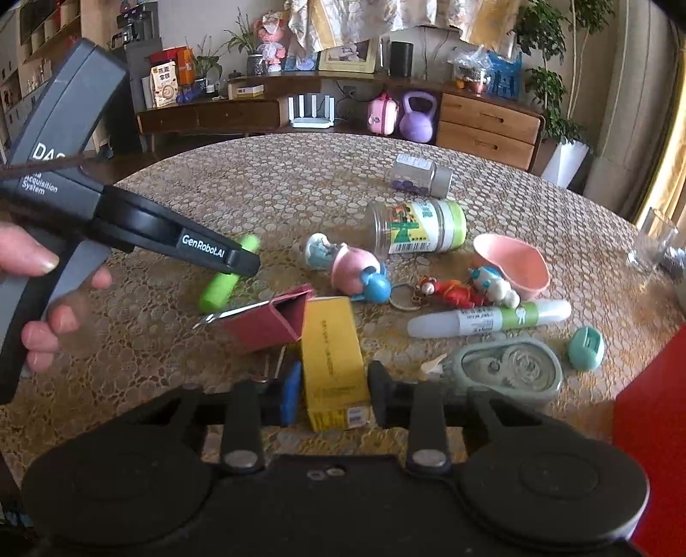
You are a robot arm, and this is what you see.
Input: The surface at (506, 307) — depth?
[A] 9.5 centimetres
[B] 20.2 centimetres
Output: B
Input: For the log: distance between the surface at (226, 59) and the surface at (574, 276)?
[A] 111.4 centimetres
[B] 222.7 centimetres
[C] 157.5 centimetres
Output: B
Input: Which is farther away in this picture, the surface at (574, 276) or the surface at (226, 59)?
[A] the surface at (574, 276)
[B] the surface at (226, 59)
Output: B
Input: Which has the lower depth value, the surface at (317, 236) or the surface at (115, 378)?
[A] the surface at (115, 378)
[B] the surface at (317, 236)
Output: A
